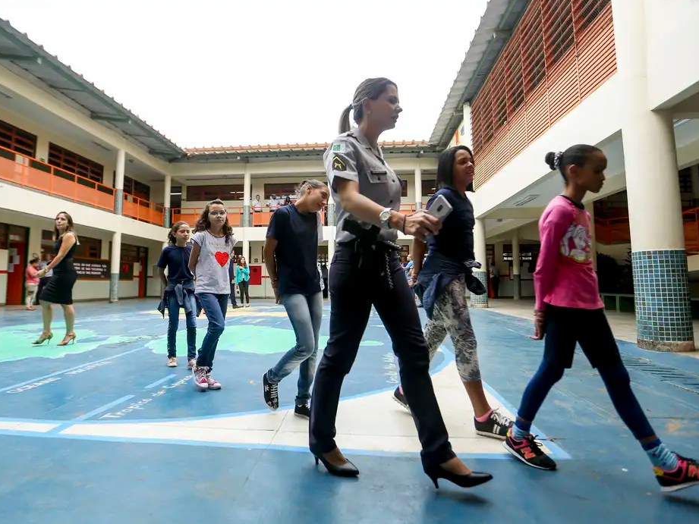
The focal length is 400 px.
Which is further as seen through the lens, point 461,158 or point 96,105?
point 96,105

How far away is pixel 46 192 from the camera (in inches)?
482

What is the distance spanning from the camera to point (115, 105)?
1320 centimetres

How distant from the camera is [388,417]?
8.27 ft

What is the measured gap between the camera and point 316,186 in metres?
2.63

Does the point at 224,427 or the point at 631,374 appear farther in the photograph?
the point at 631,374

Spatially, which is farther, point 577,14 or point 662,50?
point 577,14

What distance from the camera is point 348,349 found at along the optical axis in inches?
68.0

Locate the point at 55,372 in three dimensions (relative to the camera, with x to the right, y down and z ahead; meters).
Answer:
(-2.73, 1.03, 3.59)

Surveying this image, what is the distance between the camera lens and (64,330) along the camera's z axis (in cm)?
645

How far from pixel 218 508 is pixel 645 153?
5.87 m

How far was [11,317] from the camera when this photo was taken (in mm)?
8660

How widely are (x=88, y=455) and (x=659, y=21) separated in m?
6.92

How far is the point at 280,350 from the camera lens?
4926mm

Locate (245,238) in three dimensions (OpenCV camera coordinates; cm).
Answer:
(-492, -111, 1863)

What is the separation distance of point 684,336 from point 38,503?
20.0 feet

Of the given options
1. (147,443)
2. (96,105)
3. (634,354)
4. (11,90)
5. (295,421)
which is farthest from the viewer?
(96,105)

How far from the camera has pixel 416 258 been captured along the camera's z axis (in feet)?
8.36

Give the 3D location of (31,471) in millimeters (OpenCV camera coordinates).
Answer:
(-1407, 926, 1705)

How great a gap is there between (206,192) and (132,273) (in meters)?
5.72

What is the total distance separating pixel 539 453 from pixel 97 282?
18580 mm

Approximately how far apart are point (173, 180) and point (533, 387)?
22159 millimetres

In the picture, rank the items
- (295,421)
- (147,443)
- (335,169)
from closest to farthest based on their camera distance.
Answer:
(335,169) < (147,443) < (295,421)
